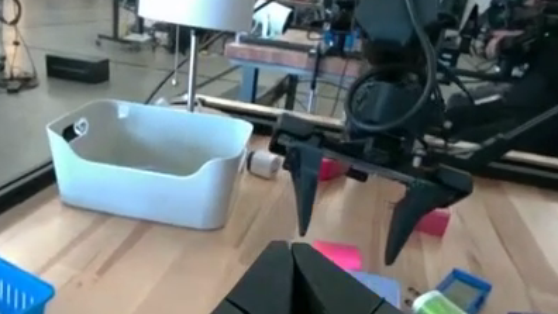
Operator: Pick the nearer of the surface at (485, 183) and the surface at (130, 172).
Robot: The surface at (130, 172).
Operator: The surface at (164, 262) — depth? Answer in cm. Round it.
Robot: About 40 centimetres.
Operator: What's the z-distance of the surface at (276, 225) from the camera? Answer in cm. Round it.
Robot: About 49 centimetres.
